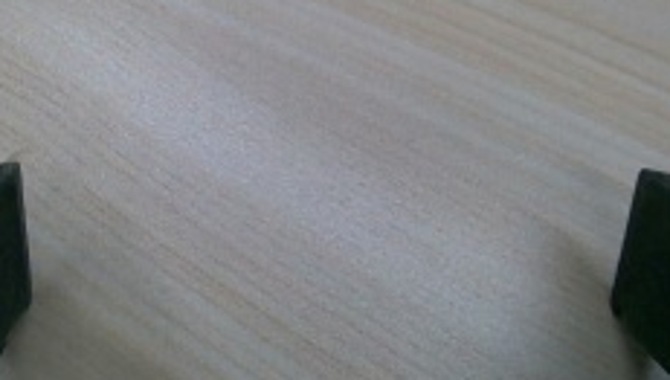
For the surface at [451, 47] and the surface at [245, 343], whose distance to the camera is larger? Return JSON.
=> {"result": "surface at [451, 47]"}
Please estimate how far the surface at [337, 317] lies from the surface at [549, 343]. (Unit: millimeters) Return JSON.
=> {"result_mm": 33}
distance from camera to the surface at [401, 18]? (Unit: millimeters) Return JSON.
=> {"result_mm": 125}
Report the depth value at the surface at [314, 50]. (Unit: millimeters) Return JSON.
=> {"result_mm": 120}
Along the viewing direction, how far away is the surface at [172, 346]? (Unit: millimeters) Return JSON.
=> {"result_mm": 96}
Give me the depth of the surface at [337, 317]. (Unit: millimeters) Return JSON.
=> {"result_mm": 101}
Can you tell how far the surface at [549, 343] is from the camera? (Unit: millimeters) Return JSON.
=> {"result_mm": 103}
